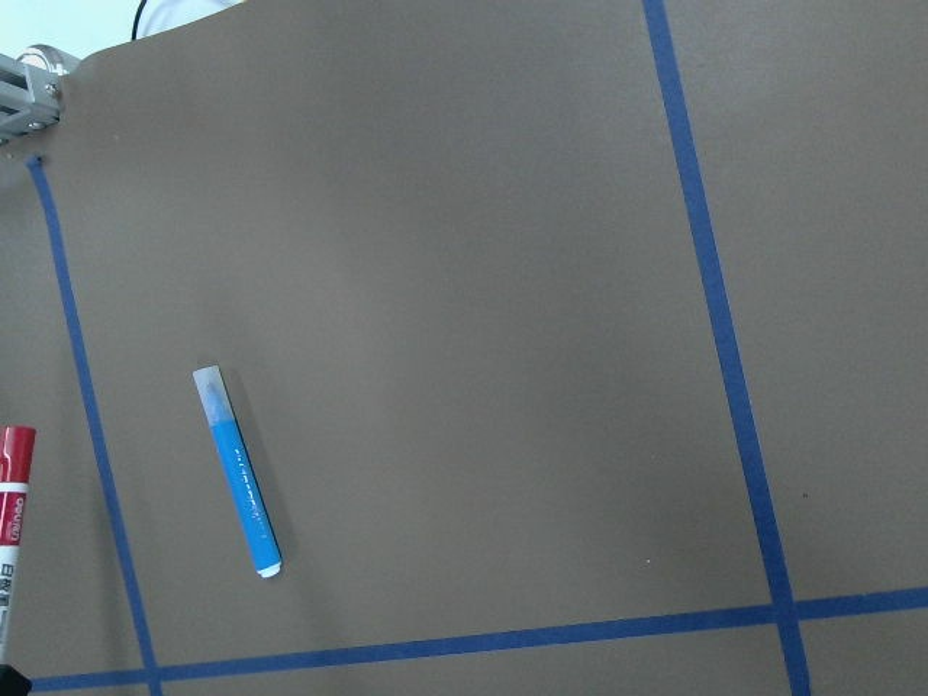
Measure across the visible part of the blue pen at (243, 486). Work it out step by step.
Actual size ≈ 13.3 cm
Edge pixels: (204, 367), (272, 574)
Apparent size = sqrt((272 - 204)^2 + (574 - 367)^2) = 218 px
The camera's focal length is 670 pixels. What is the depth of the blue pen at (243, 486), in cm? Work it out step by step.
Depth = focal length * actual size / apparent size = 670 * 13.3 / 218 = 40.9 cm
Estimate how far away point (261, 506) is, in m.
0.411
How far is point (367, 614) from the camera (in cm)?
40.1
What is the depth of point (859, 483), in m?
0.327
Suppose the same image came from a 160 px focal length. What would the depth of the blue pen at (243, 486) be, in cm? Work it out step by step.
Depth = focal length * actual size / apparent size = 160 * 13.3 / 218 = 9.8 cm
